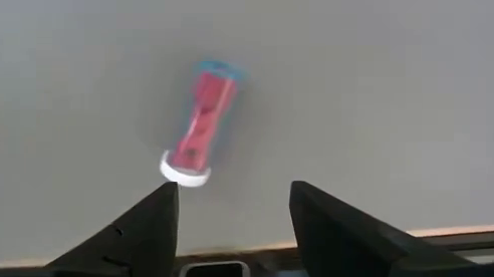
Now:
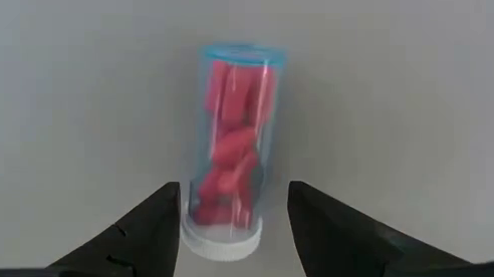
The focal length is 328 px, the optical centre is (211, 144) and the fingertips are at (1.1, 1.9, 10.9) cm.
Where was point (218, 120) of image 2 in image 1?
[199, 107]
